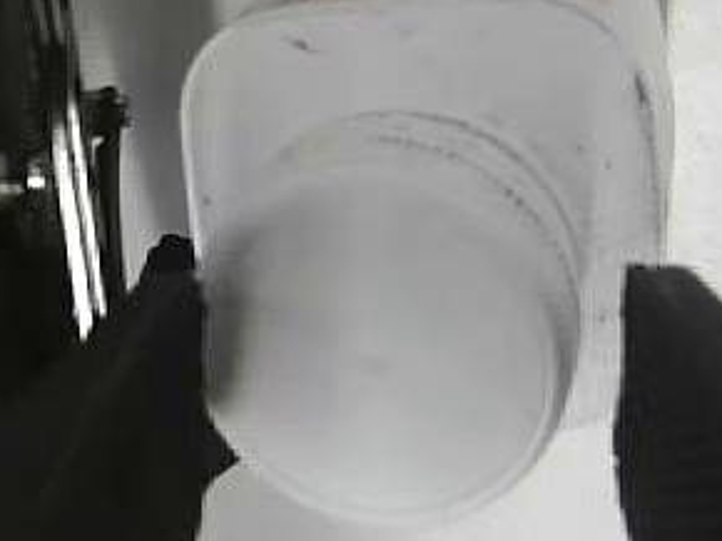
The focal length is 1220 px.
width of the white cap at (394, 300) more than 0.02 m? Reply YES or NO.
YES.
Is the white cap at (394, 300) located up or down from the bottle at (426, 138), as seen in the picture?
Down.
